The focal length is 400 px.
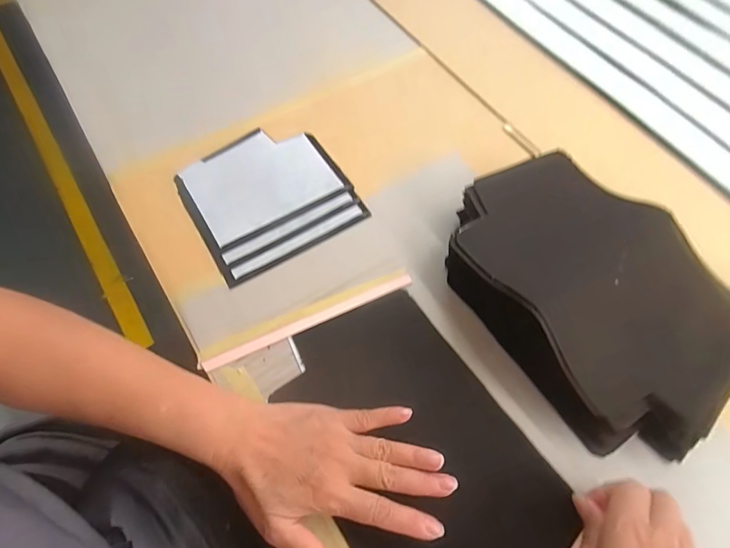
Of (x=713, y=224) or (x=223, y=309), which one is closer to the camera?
(x=223, y=309)

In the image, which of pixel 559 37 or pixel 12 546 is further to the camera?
pixel 559 37

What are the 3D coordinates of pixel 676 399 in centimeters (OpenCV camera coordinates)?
(25.5, 10.3, 32.6)

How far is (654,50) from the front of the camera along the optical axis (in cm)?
58.1

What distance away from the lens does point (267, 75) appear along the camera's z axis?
3.675ft

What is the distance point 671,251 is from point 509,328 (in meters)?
0.163

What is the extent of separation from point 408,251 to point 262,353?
18.4 cm

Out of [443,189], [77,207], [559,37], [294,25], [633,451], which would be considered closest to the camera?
[633,451]

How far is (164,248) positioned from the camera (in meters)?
0.478

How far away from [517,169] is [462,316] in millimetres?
169

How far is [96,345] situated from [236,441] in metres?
0.123

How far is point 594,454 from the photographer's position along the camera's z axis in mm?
350

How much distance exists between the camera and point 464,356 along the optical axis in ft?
1.268

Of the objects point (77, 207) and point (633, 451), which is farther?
point (77, 207)

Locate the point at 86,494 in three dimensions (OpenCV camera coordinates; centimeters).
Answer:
(-21.6, 17.1, 30.9)

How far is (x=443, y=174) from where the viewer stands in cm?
46.3

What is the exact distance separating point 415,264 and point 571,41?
450mm

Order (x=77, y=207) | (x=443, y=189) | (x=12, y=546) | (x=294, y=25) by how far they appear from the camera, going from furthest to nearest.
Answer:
(x=77, y=207) > (x=294, y=25) > (x=443, y=189) > (x=12, y=546)

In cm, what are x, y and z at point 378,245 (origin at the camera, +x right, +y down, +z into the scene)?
(1.4, -3.1, 43.5)

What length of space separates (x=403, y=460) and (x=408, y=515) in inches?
1.50

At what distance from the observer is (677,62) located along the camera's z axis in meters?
0.573

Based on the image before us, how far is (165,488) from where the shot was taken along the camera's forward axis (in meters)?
0.352

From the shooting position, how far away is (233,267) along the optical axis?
410mm
